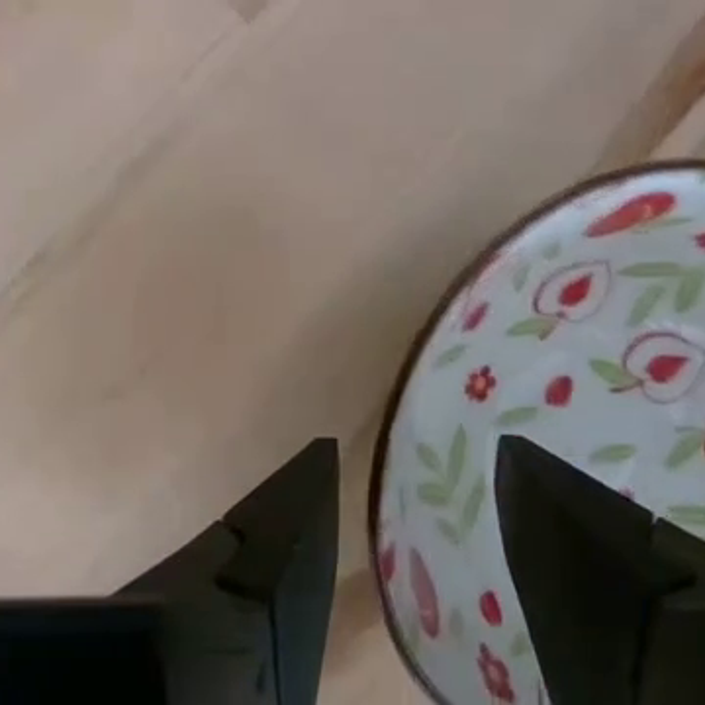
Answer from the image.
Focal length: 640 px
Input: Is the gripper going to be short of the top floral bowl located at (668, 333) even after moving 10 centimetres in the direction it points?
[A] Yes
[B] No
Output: [B] No
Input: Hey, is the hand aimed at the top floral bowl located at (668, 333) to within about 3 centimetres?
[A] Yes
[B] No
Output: [B] No
